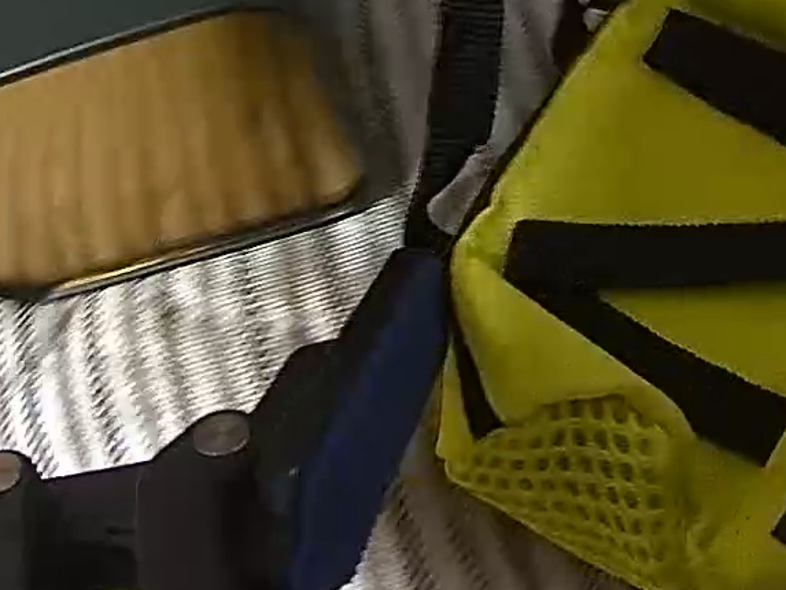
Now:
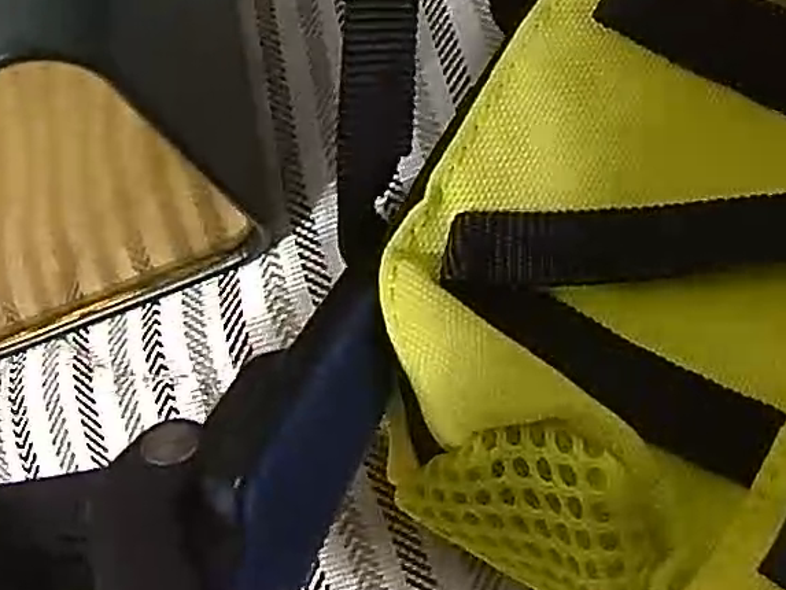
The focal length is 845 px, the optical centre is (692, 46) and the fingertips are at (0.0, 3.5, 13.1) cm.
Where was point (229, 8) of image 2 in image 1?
out of view
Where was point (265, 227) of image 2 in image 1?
[368, 188]
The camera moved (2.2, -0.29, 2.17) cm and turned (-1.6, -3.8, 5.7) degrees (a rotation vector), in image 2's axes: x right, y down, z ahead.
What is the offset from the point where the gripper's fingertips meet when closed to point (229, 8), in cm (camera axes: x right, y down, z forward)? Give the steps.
Same point in image 1: out of view, so can't triangulate
Depth by eye ≈ 13.3 cm
Right of the camera ≈ -8.2 cm
Down from the camera ≈ -0.7 cm
Offset = (right, down, depth) − fingertips = (-8.2, -0.7, 13.3) − (0.0, 3.5, 13.1) = (-8.2, -4.2, 0.2) cm
Between the fingers? no
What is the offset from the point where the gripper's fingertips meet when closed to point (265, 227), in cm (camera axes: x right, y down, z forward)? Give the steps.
Same point in image 1: (368, 188)
Lens distortion: too large to triangulate
Depth by eye ≈ 11.4 cm
Right of the camera ≈ -6.5 cm
Down from the camera ≈ 2.7 cm
Offset = (right, down, depth) − fingertips = (-6.5, 2.7, 11.4) − (0.0, 3.5, 13.1) = (-6.5, -0.8, -1.7) cm
Between the fingers? no
